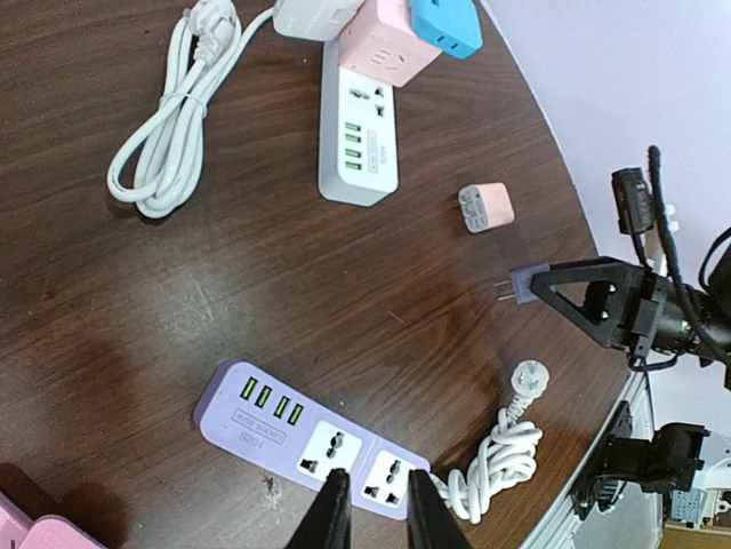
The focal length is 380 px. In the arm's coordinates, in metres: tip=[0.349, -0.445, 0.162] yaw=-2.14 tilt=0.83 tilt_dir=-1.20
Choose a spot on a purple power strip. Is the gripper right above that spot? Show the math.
Purple power strip: pixel (249, 414)
Spot straight below the gripper: (257, 422)
Gap right in the image ≈ -0.005 m
Gap up in the image ≈ 0.005 m
Image right, in the arm's axes = (cos(yaw), sin(yaw)) = (cos(-2.14), sin(-2.14)) = (-0.539, -0.842)
Image up, in the arm's axes = (-sin(yaw), cos(yaw)) = (0.842, -0.539)
Move = gap right × image right + gap up × image up = -0.005 × (-0.539, -0.842) + 0.005 × (0.842, -0.539) = (0.007, 0.002) m
Goal = tip + move = (0.349, -0.445) + (0.007, 0.002) = (0.356, -0.443) m
Distance to move = √(0.007² + 0.002²) = 0.007 m
Lined up (within 0.02 m)? 0.007 < 0.02, so yes
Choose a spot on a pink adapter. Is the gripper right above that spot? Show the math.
Pink adapter: pixel (382, 48)
Spot straight below the gripper: (257, 422)
Gap right in the image ≈ 0.052 m
Gap up in the image ≈ 0.248 m
Image right, in the arm's axes = (cos(yaw), sin(yaw)) = (cos(-2.14), sin(-2.14)) = (-0.539, -0.842)
Image up, in the arm's axes = (-sin(yaw), cos(yaw)) = (0.842, -0.539)
Move = gap right × image right + gap up × image up = 0.052 × (-0.539, -0.842) + 0.248 × (0.842, -0.539) = (0.181, -0.177) m
Goal = tip + move = (0.349, -0.445) + (0.181, -0.177) = (0.530, -0.622) m
Distance to move = √(0.181² + (-0.177)²) = 0.253 m
Lined up (within 0.02 m)? 0.253 ≥ 0.02, so no
